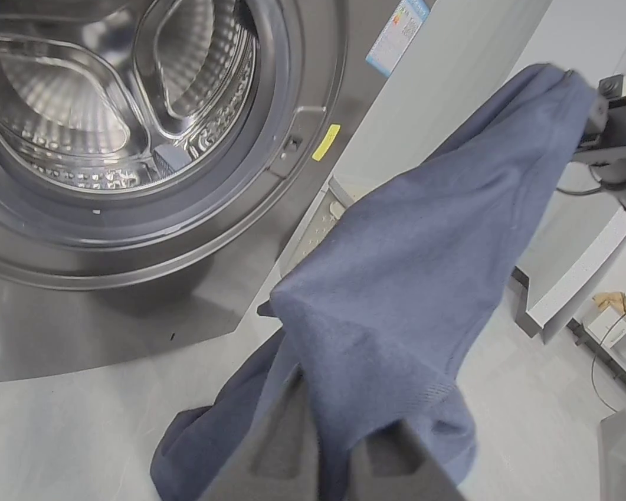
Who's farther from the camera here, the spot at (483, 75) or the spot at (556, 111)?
The spot at (483, 75).
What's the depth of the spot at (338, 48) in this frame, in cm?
29.7 centimeters.
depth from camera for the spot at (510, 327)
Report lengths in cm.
154.7 centimeters.
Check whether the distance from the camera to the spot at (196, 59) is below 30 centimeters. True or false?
False.
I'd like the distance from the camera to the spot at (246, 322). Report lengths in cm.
73.1 centimeters.
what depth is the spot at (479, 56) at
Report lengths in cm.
148.3 centimeters.
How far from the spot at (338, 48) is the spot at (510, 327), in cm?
178.8 centimeters.
